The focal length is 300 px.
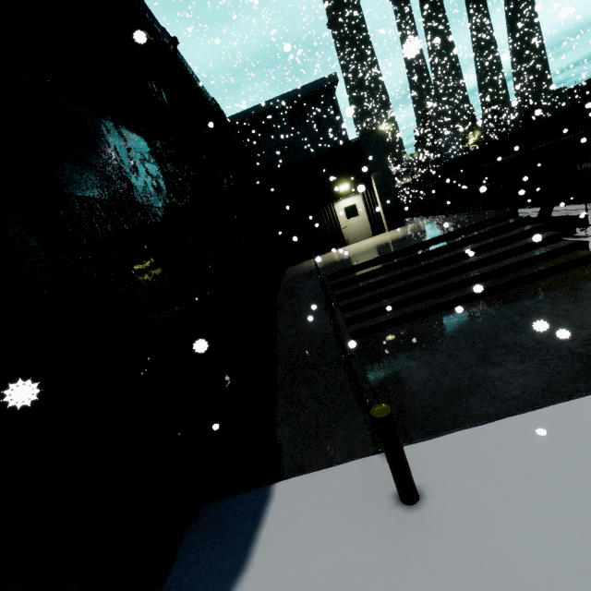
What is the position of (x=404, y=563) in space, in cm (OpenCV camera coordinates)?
(101, 249, 275)

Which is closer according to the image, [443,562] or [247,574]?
[443,562]

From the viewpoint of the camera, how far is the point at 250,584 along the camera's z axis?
3045 mm

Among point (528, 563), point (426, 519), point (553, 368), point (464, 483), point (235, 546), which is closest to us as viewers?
point (528, 563)

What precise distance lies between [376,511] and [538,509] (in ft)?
5.03

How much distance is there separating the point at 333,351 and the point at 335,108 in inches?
1180

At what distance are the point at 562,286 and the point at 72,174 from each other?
10169 mm

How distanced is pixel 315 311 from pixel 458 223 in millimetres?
6742

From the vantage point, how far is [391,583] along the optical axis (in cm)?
264

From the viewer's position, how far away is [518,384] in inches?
175

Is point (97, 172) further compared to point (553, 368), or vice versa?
point (97, 172)

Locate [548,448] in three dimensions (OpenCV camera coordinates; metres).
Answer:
(2.82, 1.70, 3.29)

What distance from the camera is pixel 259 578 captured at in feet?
10.1

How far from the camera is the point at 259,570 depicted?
3.14 meters

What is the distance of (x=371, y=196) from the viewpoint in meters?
15.8

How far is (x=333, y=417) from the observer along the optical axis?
194 inches

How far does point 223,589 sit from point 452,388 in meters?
4.08

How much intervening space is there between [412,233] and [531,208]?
8877 mm

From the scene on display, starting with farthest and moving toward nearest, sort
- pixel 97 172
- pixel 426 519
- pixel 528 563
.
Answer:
pixel 97 172 → pixel 426 519 → pixel 528 563

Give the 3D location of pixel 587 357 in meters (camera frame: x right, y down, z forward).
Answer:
(4.42, 0.94, 4.47)

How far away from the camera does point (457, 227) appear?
9.99m

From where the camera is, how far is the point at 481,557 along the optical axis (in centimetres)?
259
